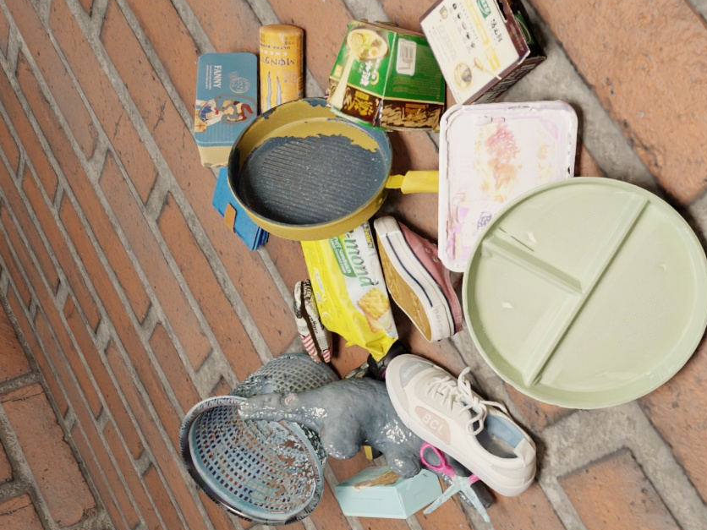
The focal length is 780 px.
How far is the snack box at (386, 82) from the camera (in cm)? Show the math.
Opposite edges: (327, 87), (446, 87)
Actual size across the line of sight ≈ 13.4 cm
Apparent size = 446 - 327 = 119 px
Distance from the camera = focal length * actual size / apparent size = 780 * 13.4 / 119 = 87.8 cm
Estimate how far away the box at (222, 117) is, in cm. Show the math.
Opposite edges: (224, 52), (224, 166)
Actual size across the line of sight ≈ 16.2 cm
Apparent size = 166 - 52 = 114 px
Distance from the camera = focal length * actual size / apparent size = 780 * 16.2 / 114 = 110.8 cm
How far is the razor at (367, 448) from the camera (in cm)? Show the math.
Opposite edges: (357, 367), (380, 456)
Actual size across the line of sight ≈ 13.8 cm
Apparent size = sqrt((380 - 357)^2 + (456 - 367)^2) = 92 px
Distance from the camera = focal length * actual size / apparent size = 780 * 13.8 / 92 = 117.0 cm
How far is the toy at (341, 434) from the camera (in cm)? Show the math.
Opposite edges: (238, 409), (420, 460)
Actual size across the line of sight ≈ 25.4 cm
Apparent size = sqrt((420 - 238)^2 + (460 - 409)^2) = 189 px
Distance from the camera = focal length * actual size / apparent size = 780 * 25.4 / 189 = 104.8 cm
